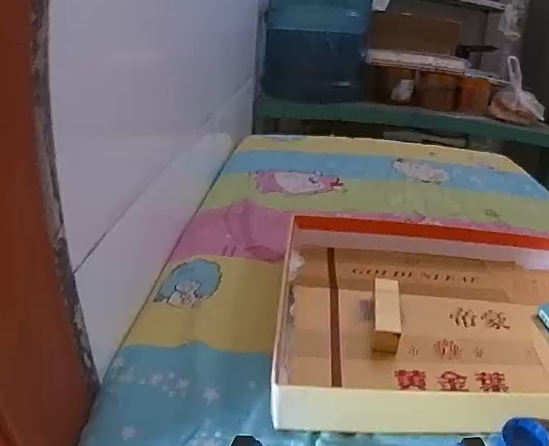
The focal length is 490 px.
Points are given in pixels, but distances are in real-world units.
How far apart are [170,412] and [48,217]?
129 millimetres

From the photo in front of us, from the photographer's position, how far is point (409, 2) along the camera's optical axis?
7.162 feet

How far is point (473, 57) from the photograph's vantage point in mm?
2194

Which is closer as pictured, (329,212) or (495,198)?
(329,212)

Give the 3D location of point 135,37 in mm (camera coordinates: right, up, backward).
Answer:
(-102, 134, -326)

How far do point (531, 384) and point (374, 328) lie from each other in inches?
4.48

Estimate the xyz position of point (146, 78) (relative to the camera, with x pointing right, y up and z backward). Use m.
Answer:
(-0.101, 0.114, -0.362)

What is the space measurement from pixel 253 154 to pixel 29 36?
567 millimetres

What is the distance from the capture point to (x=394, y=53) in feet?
3.92

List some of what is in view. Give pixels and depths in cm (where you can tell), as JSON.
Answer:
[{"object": "tan carton", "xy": [388, 319], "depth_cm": 31.5}, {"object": "blue cap", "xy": [525, 437], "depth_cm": 23.1}, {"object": "shallow orange-rimmed box lid", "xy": [492, 411], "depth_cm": 23.6}, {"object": "water jug", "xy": [320, 23]}]

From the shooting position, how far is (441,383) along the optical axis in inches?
11.18

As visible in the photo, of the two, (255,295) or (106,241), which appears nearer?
(106,241)

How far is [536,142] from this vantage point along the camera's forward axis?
1.12 m

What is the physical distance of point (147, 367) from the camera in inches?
11.74

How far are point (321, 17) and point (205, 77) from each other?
2.169 ft

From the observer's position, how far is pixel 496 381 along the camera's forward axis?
285 millimetres

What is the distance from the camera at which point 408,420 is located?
24.3cm
